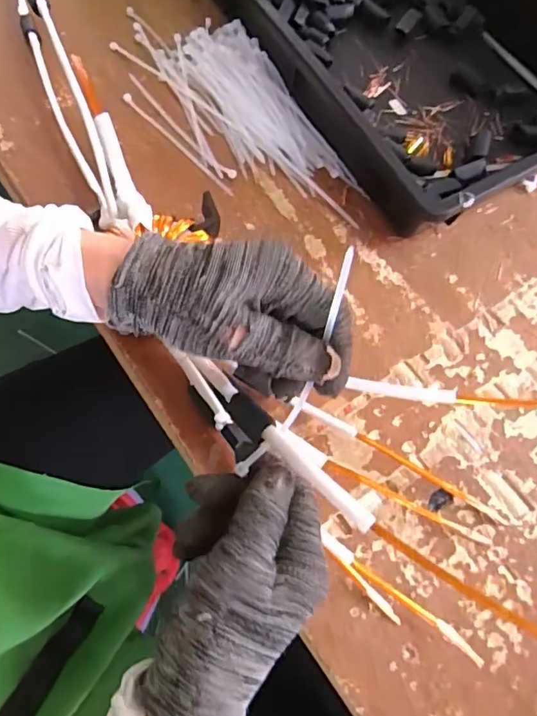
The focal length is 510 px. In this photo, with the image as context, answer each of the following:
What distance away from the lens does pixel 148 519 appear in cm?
62.6

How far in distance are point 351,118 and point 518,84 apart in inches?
7.78

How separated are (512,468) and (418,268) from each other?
16.6 cm

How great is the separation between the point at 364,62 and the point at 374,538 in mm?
435

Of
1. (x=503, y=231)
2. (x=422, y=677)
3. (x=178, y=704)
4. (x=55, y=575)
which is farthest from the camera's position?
(x=503, y=231)

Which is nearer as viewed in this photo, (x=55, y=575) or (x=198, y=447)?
(x=198, y=447)

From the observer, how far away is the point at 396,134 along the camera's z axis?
0.473 metres

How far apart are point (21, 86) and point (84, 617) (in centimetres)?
50.1

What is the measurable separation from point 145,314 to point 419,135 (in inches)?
13.95

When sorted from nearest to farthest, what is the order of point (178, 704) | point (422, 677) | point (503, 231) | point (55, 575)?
point (178, 704), point (422, 677), point (55, 575), point (503, 231)

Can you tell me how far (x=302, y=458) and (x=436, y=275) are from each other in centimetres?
23.8

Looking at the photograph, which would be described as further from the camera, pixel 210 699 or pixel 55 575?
pixel 55 575

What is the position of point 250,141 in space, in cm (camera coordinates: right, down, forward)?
(-2.1, -19.5, 45.2)

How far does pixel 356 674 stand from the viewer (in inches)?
13.27

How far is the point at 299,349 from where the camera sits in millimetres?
258

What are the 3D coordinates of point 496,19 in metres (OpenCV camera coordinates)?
(0.207, -0.320, 0.507)

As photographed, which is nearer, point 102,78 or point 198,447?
point 198,447

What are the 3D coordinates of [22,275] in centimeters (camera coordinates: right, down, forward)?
(-13.7, -4.6, 26.2)

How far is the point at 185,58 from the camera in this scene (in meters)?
0.470

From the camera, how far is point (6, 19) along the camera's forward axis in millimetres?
453

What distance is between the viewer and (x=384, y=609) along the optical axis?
0.351m

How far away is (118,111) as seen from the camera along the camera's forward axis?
45.5 cm

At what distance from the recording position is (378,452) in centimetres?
38.4
